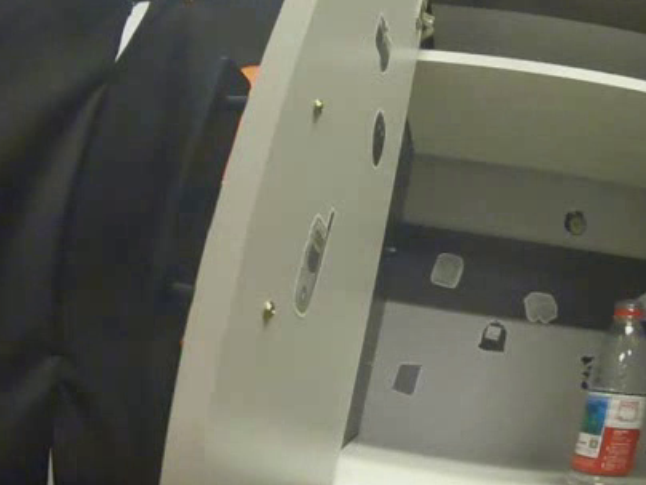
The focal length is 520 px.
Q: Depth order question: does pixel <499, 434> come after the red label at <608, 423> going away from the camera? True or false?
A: true
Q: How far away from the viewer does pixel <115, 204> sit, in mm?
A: I'd estimate 931 millimeters.
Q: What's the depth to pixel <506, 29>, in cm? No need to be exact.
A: 59 centimeters or so.
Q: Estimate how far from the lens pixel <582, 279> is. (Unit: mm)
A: I'd estimate 613 millimeters.
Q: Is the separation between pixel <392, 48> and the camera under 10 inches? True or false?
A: false
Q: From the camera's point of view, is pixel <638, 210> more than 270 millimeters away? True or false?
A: true
